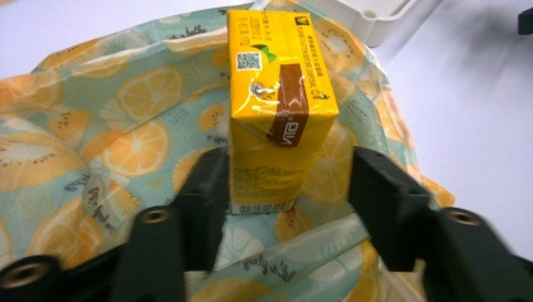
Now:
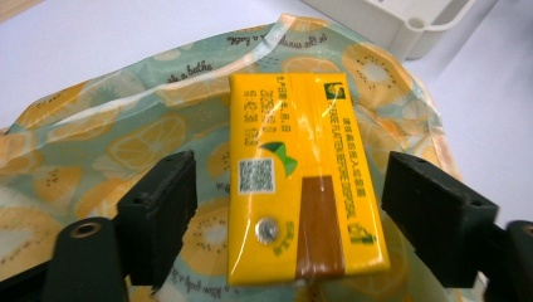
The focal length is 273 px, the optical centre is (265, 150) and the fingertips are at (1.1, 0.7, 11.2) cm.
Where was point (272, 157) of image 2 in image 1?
[259, 52]
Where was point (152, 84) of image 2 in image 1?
[157, 41]
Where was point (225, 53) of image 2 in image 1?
[217, 21]
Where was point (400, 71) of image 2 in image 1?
[355, 40]
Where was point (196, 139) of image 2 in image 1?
[188, 102]
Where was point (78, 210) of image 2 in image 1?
[83, 154]
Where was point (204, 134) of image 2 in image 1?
[195, 97]
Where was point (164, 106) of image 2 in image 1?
[169, 51]
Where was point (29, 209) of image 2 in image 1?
[48, 137]
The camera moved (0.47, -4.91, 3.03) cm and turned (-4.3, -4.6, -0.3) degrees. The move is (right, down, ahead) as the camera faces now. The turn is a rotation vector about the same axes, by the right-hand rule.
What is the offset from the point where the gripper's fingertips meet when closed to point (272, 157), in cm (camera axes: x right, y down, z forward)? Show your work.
In image 1: (259, 52)
Lens distortion: small
Corrected for the turn = (259, 52) rotated by (4.3, 4.6, 0.3) degrees = (282, 28)
Shift in y = 28 - 157 = -129 px
Pixels from centre = 28 - 150 = -122 px
Depth = (focal length × move down - pixels from centre × move ahead) / shift = (273 × (-4.91) - (-122) × 3.03) / (-129) = (-1340.43 - (-369.66)) / (-129) = -970.77 / (-129) = 7.5 cm
Right of the camera = (x - centre x) × depth / focal length = (272 - 265) × 7.5 / 273 = 0.2 cm
Down from the camera = (y - centre y) × depth / focal length = (157 - 150) × 7.5 / 273 = 0.2 cm
From the fingertips = (right, down, depth) - fingertips = (0.2, 0.2, 7.5) - (1.1, 0.7, 11.2) = (-0.9, -0.5, -3.7) cm
Is that point where the fingertips would close? maybe
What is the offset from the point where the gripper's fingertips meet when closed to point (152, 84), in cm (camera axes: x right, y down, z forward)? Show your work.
In image 1: (157, 41)
Lens distortion: small
Corrected for the turn = (157, 41) rotated by (4.3, 4.6, 0.3) degrees = (179, 19)
Shift in y = 19 - 84 = -65 px
Pixels from centre = 19 - 150 = -131 px
Depth = (focal length × move down - pixels from centre × move ahead) / shift = (273 × (-4.91) - (-131) × 3.03) / (-65) = (-1340.43 - (-396.93)) / (-65) = -943.5 / (-65) = 14.5 cm
Right of the camera = (x - centre x) × depth / focal length = (152 - 265) × 14.5 / 273 = -6.0 cm
Down from the camera = (y - centre y) × depth / focal length = (84 - 150) × 14.5 / 273 = -3.5 cm
From the fingertips = (right, down, depth) - fingertips = (-6.0, -3.5, 14.5) - (1.1, 0.7, 11.2) = (-7.1, -4.2, 3.3) cm
Is that point where the fingertips would close? no
